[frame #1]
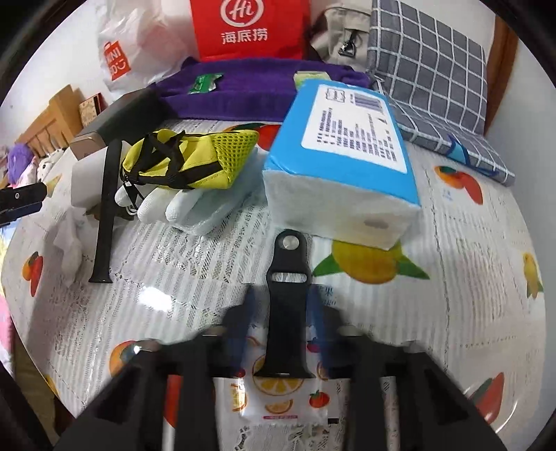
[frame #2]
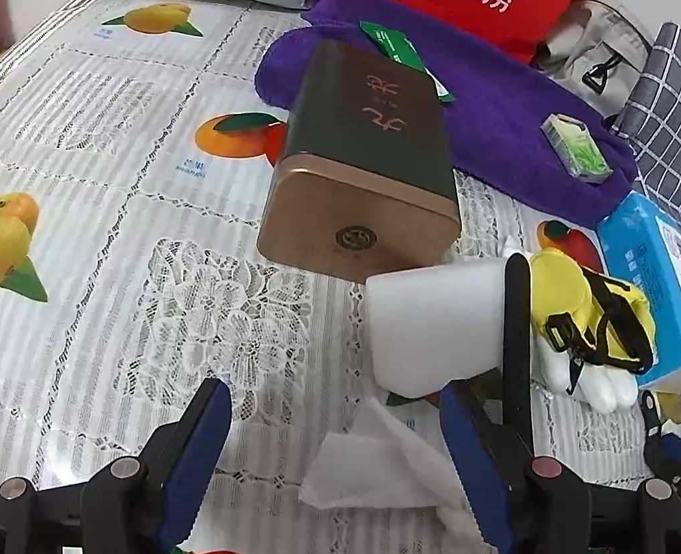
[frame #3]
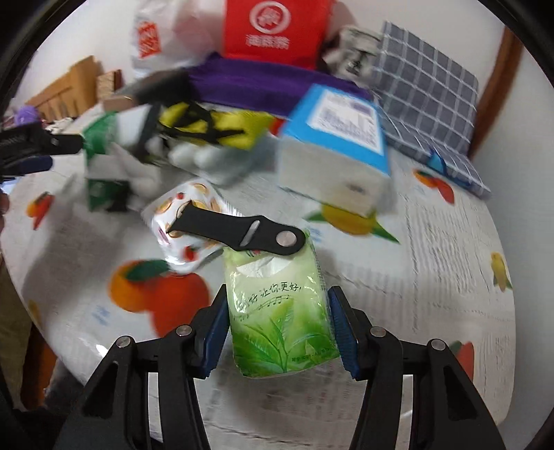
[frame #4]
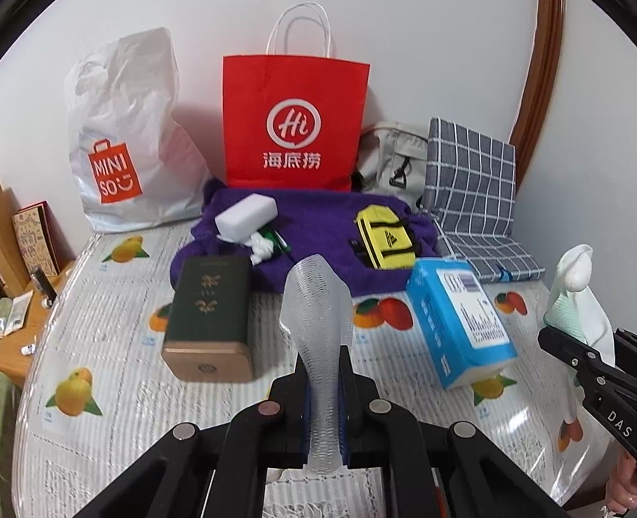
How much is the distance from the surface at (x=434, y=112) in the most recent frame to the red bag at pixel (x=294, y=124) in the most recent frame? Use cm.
Around 35.2 cm, point to point.
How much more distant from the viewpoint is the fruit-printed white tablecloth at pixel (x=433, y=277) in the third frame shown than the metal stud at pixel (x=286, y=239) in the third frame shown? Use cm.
By about 5.0 cm.
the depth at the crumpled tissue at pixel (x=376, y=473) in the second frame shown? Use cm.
About 15.8 cm.
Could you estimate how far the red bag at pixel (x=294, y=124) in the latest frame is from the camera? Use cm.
I'd say 40.1 cm.
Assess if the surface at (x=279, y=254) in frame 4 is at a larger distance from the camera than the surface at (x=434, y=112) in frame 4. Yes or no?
no
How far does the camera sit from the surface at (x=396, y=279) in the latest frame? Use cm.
Estimated at 35.1 cm.
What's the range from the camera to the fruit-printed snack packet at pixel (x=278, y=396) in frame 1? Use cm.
Depth: 8.7 cm.
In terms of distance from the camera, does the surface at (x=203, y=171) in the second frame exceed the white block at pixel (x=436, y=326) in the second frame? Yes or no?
yes
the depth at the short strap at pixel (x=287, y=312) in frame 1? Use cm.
That's 11.4 cm.
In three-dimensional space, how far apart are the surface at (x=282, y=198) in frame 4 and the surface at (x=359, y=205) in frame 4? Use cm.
About 14.1 cm apart.
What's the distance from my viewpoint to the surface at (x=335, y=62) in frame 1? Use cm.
Approximately 29.4 cm.
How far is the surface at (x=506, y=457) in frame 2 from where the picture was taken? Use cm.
That's 7.7 cm.
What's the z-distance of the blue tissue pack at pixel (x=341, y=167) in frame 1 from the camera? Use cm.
It's 10.3 cm away.
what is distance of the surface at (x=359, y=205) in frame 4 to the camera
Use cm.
About 49.4 cm.
